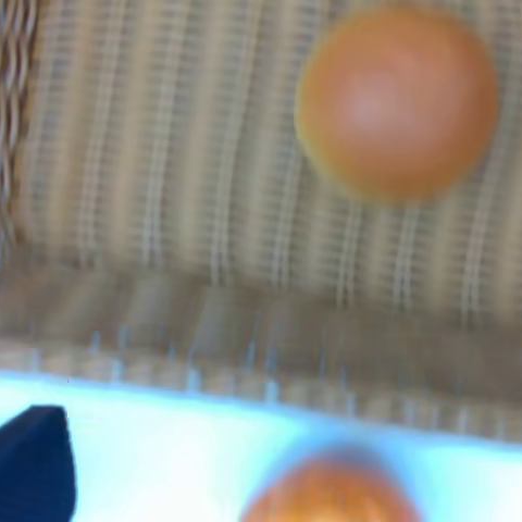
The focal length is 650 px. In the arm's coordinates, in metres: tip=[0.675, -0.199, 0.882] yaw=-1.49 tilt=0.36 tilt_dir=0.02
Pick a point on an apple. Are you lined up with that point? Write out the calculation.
Apple: pixel (398, 100)
Going straight down, the gripper lands at: (316, 349)
Error right in the image ≈ 0.025 m
Error up in the image ≈ 0.079 m
Image right, in the arm's axes = (cos(yaw), sin(yaw)) = (cos(-1.49), sin(-1.49)) = (0.081, -0.997)
Image up, in the arm's axes = (-sin(yaw), cos(yaw)) = (0.997, 0.081)
Move = error right × image right + error up × image up = 0.025 × (0.081, -0.997) + 0.079 × (0.997, 0.081) = (0.081, -0.019) m
Target = tip + move = (0.675, -0.199) + (0.081, -0.019) = (0.756, -0.218) m
Distance to move = √(0.081² + (-0.019)²) = 0.083 m
Lined up (within 0.02 m)? 0.083 ≥ 0.02, so no
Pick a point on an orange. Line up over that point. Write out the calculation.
Orange: pixel (327, 499)
Going straight down, the gripper lands at: (316, 349)
Error right in the image ≈ 0.005 m
Error up in the image ≈ -0.055 m
Image right, in the arm's axes = (cos(yaw), sin(yaw)) = (cos(-1.49), sin(-1.49)) = (0.081, -0.997)
Image up, in the arm's axes = (-sin(yaw), cos(yaw)) = (0.997, 0.081)
Move = error right × image right + error up × image up = 0.005 × (0.081, -0.997) + (-0.055) × (0.997, 0.081) = (-0.054, -0.009) m
Target = tip + move = (0.675, -0.199) + (-0.054, -0.009) = (0.621, -0.208) m
Distance to move = √((-0.054)² + (-0.009)²) = 0.055 m
Already lined up (within 0.02 m)? 0.055 ≥ 0.02, so no
